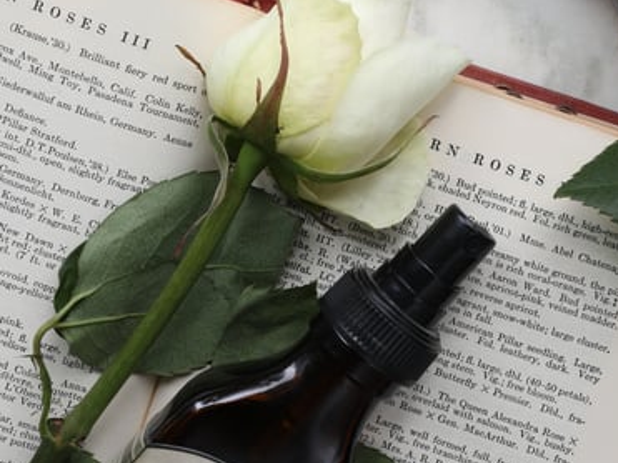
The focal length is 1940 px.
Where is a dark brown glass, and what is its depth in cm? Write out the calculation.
Pixel: (284, 430)
Edge pixels: (159, 418), (357, 437)
Apparent size = √((357 − 159)² + (437 − 418)²) = 199 px
True size ≈ 4.5 cm
Depth = focal length × true size / apparent size = 1940 × 4.5 / 199 = 43.9 cm
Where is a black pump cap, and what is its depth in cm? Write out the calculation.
Pixel: (405, 297)
Edge pixels: (357, 350), (473, 222)
Apparent size = √((473 − 357)² + (350 − 222)²) = 173 px
True size ≈ 3.9 cm
Depth = focal length × true size / apparent size = 1940 × 3.9 / 173 = 43.7 cm
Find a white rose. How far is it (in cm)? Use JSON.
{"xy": [340, 92], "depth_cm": 43.5}
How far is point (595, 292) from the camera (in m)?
0.477
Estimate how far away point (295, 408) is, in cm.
43.9
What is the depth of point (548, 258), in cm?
47.7
